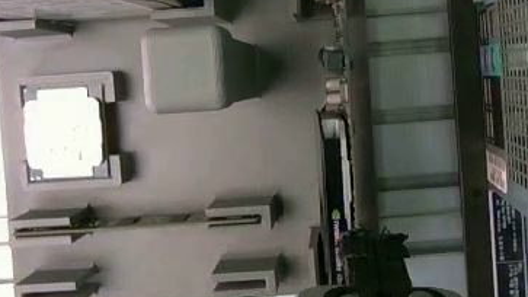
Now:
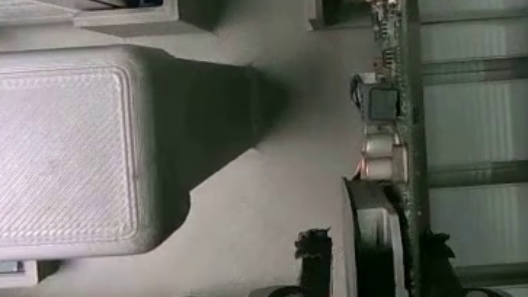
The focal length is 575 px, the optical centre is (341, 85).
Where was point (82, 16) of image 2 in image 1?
[156, 13]
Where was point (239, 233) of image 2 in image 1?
[249, 153]
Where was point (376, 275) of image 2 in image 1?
[327, 153]
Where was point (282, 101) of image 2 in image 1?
[276, 65]
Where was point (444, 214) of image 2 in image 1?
[383, 141]
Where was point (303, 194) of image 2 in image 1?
[291, 127]
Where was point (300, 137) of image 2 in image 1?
[289, 90]
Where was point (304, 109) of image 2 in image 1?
[291, 72]
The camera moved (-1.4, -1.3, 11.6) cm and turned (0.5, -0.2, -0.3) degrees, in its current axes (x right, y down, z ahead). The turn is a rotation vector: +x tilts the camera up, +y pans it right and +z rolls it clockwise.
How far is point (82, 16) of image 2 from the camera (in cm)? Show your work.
Match in image 1: (156, 13)
Lens distortion: small
With the camera's turn undone = (156, 13) rotated by (-0.5, 0.2, 0.3) degrees = (159, 17)
Shift in x = 159 - 82 = 77 px
Pixels from centre = 159 - 341 = -182 px
Depth = (focal length × move right - pixels from centre × move ahead) / shift = (575 × (-1.4) - (-182) × 11.6) / 77 = (-805 - (-2111.2)) / 77 = 1306.2 / 77 = 17.0 cm
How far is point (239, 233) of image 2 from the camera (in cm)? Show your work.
Match in image 1: (249, 153)
Lens distortion: small
With the camera's turn undone = (249, 153) rotated by (-0.5, 0.2, 0.3) degrees = (251, 158)
Shift in y = 158 - 233 = -75 px
Pixels from centre = 158 - 85 = 73 px
Depth = (focal length × move down - pixels from centre × move ahead) / shift = (575 × (-1.3) - 73 × 11.6) / (-75) = (-747.5 - 846.8) / (-75) = -1594.3 / (-75) = 21.3 cm
